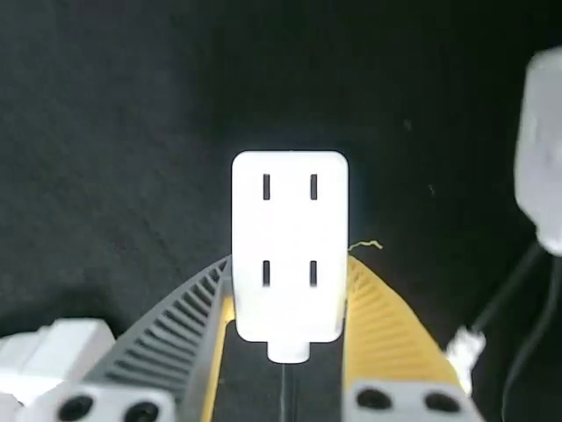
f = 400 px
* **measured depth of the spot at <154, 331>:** 92 millimetres
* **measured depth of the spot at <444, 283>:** 145 millimetres
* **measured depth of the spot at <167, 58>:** 97 millimetres
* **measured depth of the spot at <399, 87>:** 104 millimetres
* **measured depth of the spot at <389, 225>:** 129 millimetres
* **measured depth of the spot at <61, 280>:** 135 millimetres
